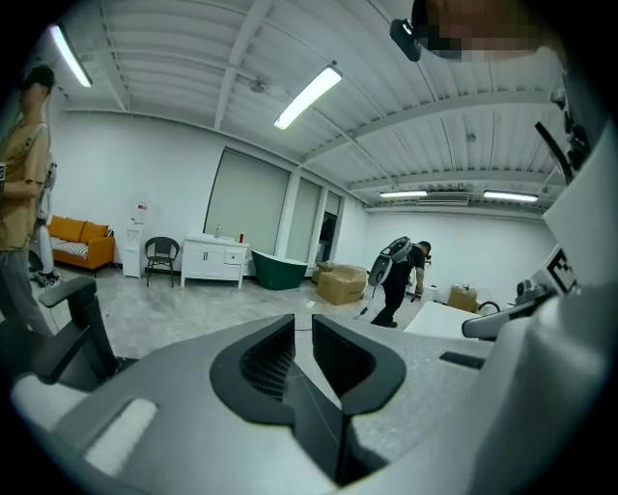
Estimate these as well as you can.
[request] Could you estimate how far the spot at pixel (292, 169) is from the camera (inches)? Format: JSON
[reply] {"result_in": 128.1}
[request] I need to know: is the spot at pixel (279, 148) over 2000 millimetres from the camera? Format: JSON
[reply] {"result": true}
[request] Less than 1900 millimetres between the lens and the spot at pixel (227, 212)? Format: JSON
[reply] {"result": false}
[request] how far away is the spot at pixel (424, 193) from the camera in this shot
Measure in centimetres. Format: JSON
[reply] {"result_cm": 270.5}
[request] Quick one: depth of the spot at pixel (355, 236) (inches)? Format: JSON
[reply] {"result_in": 194.7}
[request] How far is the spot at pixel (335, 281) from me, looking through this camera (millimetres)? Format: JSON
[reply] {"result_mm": 2601}
